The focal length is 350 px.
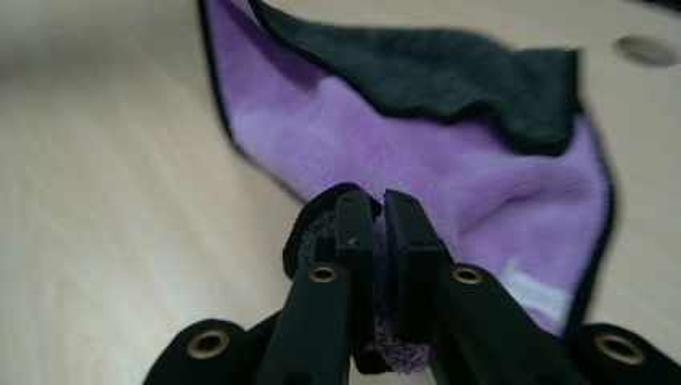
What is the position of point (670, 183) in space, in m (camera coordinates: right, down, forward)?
(0.203, -0.005, 0.214)

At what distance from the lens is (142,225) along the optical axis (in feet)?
0.649

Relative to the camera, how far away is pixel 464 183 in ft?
0.627

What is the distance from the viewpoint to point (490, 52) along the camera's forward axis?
25.3cm

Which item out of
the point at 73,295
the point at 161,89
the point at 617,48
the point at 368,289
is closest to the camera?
the point at 368,289

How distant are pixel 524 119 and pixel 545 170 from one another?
4.5cm

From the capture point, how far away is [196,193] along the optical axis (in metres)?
0.212

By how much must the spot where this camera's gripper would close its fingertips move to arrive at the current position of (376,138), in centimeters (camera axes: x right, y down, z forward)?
(1.3, -3.8, 9.6)

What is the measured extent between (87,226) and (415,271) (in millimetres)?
203

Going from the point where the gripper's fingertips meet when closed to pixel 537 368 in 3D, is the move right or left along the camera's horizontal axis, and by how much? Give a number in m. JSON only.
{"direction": "right", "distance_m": 0.018}

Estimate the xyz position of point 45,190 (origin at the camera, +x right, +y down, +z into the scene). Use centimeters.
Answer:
(-18.2, -0.1, 21.4)

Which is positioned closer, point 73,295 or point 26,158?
point 73,295

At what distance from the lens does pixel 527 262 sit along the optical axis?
0.570 ft

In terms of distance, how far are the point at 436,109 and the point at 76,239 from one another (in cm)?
22.9

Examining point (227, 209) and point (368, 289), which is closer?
point (368, 289)

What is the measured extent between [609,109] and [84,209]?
36.1 centimetres

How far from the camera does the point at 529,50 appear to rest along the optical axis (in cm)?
26.9

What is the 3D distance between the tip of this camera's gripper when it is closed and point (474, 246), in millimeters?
93

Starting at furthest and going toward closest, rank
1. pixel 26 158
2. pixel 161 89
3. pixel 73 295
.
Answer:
pixel 161 89 > pixel 26 158 > pixel 73 295

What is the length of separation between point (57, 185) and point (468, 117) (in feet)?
0.873

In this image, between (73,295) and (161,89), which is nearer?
(73,295)

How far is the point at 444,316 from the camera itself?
0.211 feet

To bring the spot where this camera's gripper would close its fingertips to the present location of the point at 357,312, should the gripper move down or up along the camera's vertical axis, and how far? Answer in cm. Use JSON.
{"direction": "down", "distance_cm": 1.9}

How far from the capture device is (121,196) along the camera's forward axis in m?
0.211

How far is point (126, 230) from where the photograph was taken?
0.643 feet

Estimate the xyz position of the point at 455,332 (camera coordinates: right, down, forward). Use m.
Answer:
(0.020, 0.024, 0.060)

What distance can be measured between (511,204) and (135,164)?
231 mm
